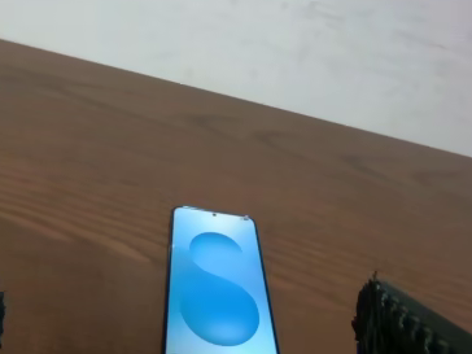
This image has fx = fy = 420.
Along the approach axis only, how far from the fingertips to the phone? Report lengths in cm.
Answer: 12.7
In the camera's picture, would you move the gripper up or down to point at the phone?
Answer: down
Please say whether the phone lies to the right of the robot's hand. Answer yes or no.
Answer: yes
